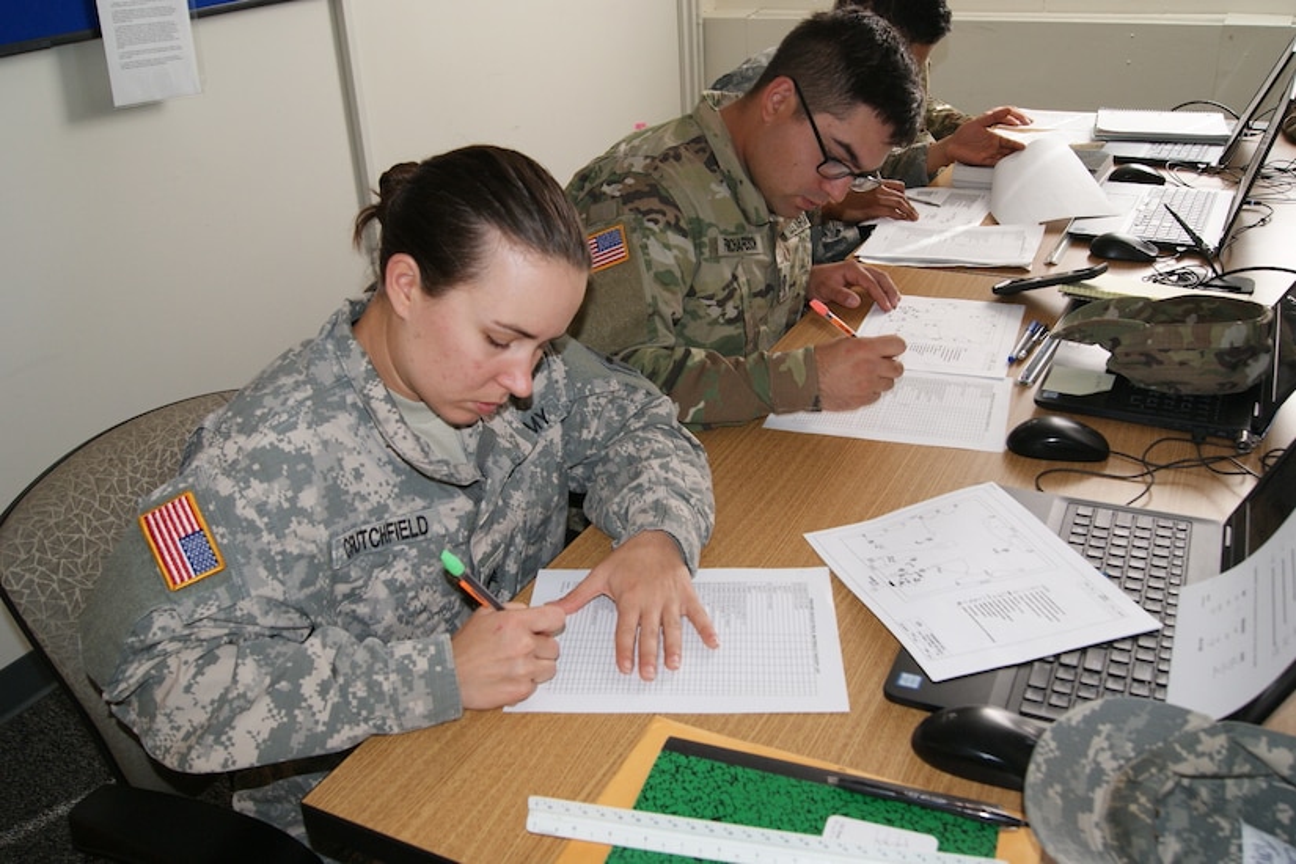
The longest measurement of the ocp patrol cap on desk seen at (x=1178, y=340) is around 0.23 m.
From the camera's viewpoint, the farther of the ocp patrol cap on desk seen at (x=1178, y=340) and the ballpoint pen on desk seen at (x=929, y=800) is the ocp patrol cap on desk.
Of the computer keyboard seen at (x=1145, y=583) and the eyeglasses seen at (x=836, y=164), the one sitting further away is the eyeglasses.
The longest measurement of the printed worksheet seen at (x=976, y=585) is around 0.31 m.
